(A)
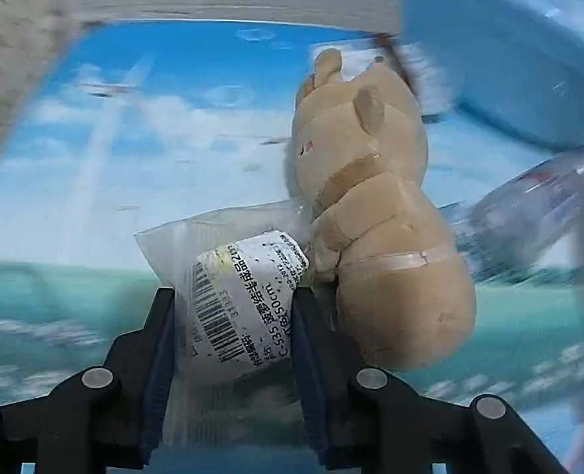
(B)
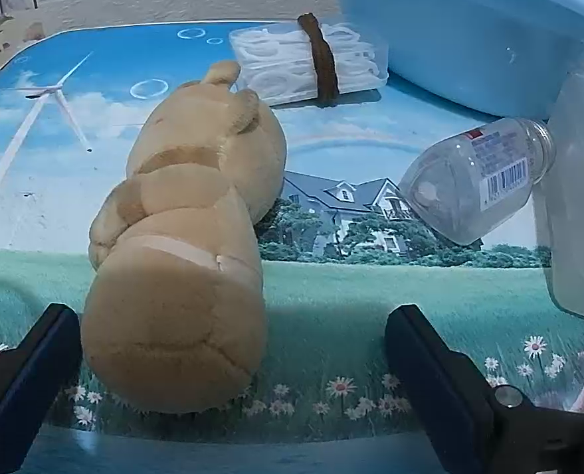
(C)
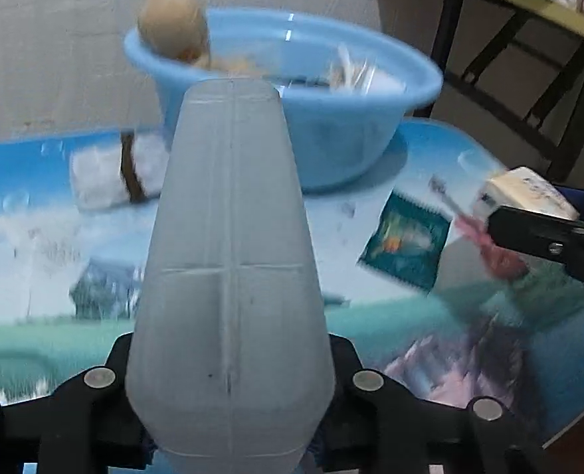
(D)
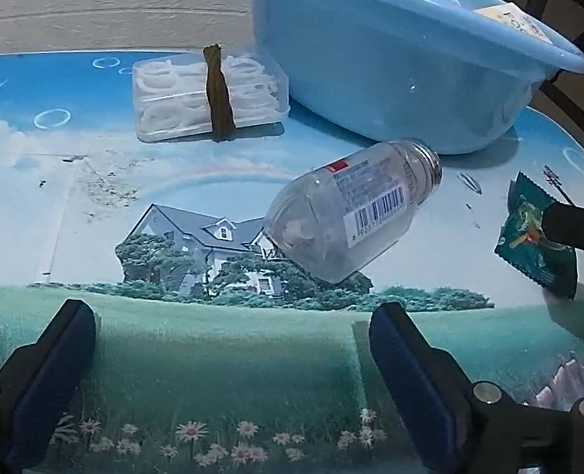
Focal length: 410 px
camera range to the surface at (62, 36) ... 0.577 meters
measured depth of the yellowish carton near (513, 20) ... 0.213 meters
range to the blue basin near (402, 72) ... 0.180 meters
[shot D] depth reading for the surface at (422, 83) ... 0.183 meters
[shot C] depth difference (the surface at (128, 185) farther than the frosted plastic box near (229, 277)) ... 0.179 meters
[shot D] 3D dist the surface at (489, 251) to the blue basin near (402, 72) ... 0.098 meters
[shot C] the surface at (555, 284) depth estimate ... 0.270 meters
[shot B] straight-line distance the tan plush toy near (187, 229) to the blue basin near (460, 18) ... 0.171 meters
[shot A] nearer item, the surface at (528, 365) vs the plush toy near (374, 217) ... The plush toy near (374, 217)
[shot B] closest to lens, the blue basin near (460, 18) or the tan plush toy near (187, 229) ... The tan plush toy
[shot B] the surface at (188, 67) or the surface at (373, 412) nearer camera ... The surface at (373, 412)
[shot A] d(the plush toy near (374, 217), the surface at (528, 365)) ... 0.102 meters
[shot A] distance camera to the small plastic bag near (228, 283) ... 0.115 meters
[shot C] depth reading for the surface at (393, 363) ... 0.204 meters
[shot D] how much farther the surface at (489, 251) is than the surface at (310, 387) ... 0.067 meters
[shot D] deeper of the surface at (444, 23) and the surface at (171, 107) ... The surface at (171, 107)
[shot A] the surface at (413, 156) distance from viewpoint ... 0.132 meters
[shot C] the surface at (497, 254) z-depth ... 0.288 meters
